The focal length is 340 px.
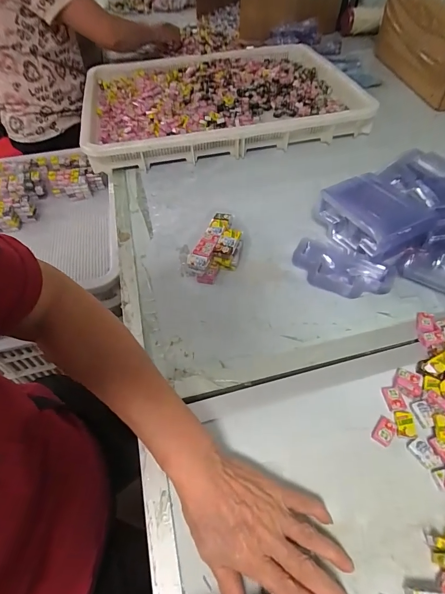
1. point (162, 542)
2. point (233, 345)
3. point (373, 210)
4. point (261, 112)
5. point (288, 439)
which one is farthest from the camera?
point (261, 112)

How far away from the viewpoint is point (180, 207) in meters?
0.632

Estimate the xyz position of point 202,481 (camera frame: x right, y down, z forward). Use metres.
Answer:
(-0.018, 0.158, 0.290)

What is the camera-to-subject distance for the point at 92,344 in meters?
0.314

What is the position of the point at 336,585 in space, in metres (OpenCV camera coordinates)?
(0.094, 0.237, 0.278)

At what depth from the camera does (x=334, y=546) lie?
29.7cm

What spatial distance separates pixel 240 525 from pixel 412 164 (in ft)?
2.015

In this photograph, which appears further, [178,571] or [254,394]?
[254,394]

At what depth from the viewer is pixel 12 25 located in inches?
32.78

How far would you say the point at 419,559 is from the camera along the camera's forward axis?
295 mm

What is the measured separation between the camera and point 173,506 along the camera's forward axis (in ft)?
1.063

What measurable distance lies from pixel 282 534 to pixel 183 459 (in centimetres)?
10.4

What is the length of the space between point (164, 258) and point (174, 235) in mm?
63

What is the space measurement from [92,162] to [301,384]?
1.941 ft

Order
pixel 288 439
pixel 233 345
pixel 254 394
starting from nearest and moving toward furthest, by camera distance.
1. pixel 288 439
2. pixel 254 394
3. pixel 233 345

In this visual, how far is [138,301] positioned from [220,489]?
0.907 ft

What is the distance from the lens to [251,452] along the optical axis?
0.349 metres

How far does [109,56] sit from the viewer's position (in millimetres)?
1099

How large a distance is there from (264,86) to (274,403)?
2.523 ft

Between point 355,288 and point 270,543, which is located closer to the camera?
point 270,543

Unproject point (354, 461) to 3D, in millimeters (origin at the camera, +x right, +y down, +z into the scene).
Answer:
(133, 166, 341)

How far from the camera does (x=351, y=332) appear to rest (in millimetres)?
442

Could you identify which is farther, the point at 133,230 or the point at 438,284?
the point at 133,230
